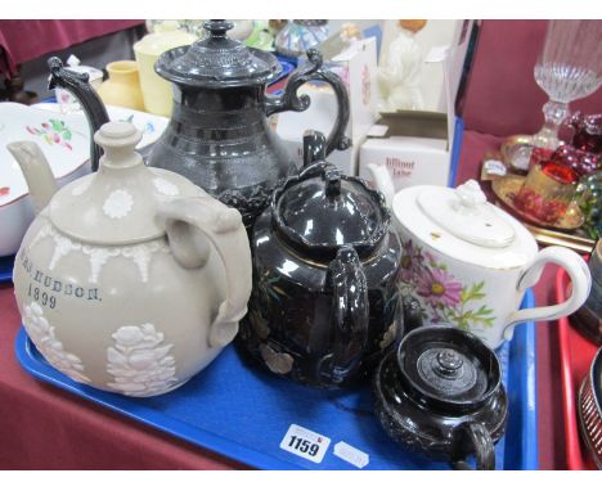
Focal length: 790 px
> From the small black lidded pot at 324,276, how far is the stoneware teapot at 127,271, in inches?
approximately 5.7 inches
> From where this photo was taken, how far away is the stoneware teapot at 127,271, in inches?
approximately 22.1 inches
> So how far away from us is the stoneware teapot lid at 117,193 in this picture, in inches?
approximately 22.5 inches
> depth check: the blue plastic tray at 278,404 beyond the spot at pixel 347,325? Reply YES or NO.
YES
